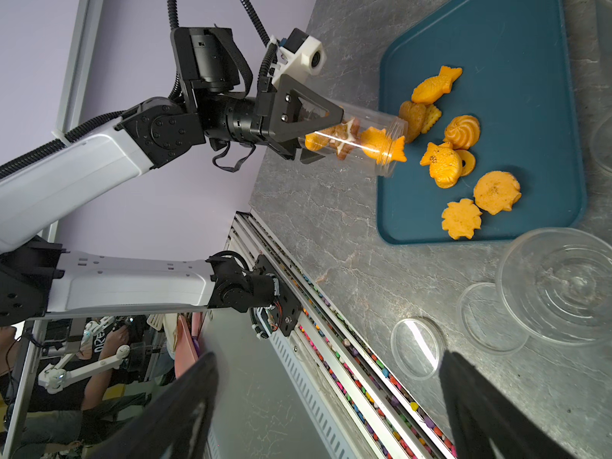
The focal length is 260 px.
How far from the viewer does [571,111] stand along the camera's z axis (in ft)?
0.713

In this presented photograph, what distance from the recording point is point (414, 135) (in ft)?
1.094

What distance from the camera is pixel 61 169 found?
11.19 inches

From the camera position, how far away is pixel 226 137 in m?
0.337

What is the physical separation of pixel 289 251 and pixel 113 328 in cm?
100.8

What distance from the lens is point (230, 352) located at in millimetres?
702

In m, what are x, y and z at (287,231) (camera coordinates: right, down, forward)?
(-0.037, 0.004, 0.577)

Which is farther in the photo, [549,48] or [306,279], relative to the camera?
[306,279]

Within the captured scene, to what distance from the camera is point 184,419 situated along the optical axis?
83 millimetres

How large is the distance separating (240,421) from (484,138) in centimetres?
70.3

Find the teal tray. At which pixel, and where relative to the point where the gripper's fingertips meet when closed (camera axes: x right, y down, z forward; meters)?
[536,59], offset (0.234, -0.215, 0.150)

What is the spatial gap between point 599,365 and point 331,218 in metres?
0.356

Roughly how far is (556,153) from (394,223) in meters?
0.184

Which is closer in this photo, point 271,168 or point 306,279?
point 306,279

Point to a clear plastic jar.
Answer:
(357, 135)

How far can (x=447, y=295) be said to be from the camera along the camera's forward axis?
0.291 m

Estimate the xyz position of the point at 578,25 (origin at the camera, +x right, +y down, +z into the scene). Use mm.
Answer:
(266, -186, 223)

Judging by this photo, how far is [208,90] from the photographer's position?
303 millimetres
